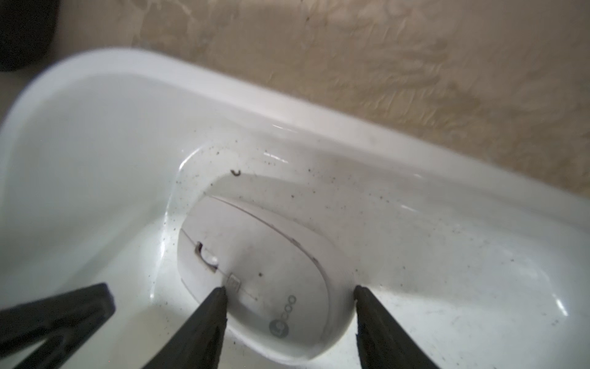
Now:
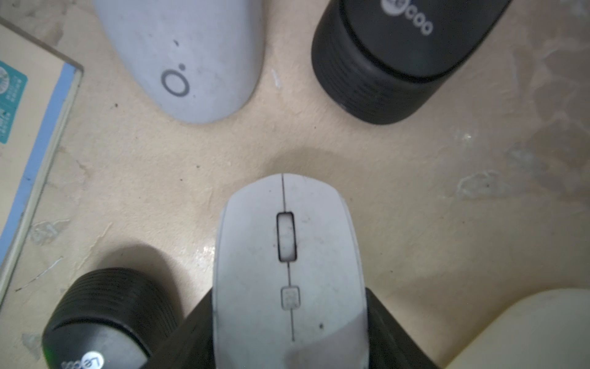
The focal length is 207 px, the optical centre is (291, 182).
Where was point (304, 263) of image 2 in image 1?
moved
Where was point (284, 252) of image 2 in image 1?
moved
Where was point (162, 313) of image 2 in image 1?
out of view
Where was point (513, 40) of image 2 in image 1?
out of view
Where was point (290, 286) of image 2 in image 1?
moved
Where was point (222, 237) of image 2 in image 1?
moved
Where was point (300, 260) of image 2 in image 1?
moved
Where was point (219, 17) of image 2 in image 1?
out of view
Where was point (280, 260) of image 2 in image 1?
moved
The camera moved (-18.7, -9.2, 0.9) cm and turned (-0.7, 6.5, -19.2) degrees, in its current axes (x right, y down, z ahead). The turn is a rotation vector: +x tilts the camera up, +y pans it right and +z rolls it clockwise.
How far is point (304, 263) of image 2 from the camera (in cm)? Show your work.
In image 1: it moved, so can't triangulate
Estimated depth ≈ 7.5 cm
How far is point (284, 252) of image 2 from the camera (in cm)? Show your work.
In image 1: it moved, so can't triangulate
Estimated depth ≈ 7.6 cm
